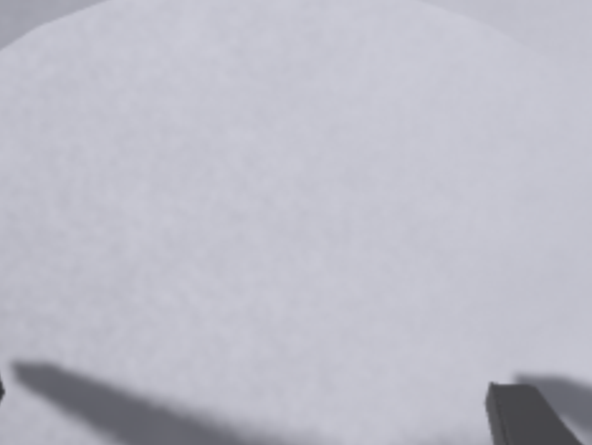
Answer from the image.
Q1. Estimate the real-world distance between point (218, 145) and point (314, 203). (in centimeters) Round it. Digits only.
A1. 2

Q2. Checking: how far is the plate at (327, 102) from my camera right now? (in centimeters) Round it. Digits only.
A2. 9

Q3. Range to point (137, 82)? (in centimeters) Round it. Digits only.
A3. 9

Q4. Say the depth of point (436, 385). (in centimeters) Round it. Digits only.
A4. 13

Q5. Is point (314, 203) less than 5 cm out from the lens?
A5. no

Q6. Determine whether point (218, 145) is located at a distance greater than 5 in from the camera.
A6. no

